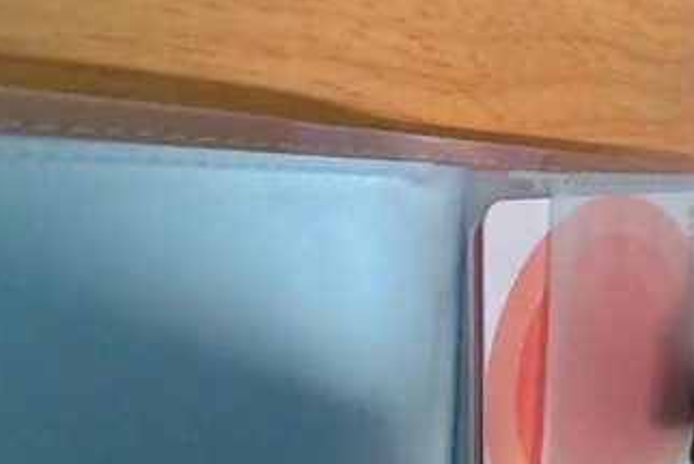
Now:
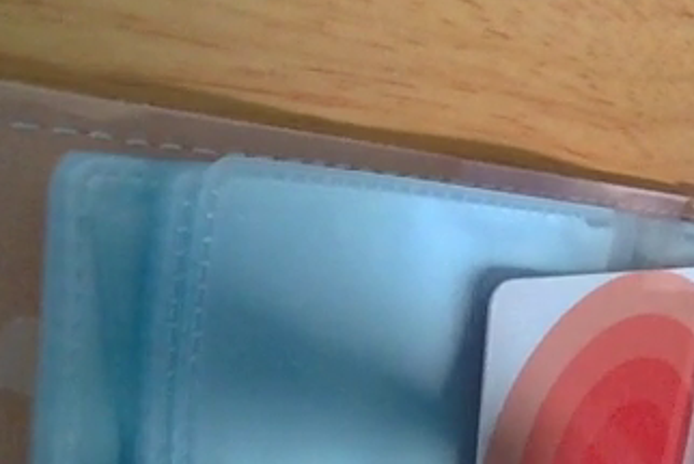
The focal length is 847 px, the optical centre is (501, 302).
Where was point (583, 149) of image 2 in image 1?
[422, 114]
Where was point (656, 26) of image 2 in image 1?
out of view
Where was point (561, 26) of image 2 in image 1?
out of view
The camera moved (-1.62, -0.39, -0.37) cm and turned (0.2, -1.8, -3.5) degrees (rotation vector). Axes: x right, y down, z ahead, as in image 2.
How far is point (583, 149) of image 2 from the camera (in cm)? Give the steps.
Same point in image 1: (422, 114)
Lens distortion: small
Without the rotation = (422, 114) rotated by (-0.2, 1.8, 3.5) degrees = (460, 114)
Parallax in x = 460 − 583 = -123 px
Pixels from centre = 460 − 501 = -41 px
Depth = (focal length × move right − pixels from centre × move ahead) / parallax = (847 × (-1.62) − (-41) × (-0.37)) / (-123) = (-1372.14 − 15.17) / (-123) = -1387.31 / (-123) = 11.3 cm
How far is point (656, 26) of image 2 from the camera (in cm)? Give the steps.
Same point in image 1: out of view, so can't triangulate
Depth by eye ≈ 11.8 cm
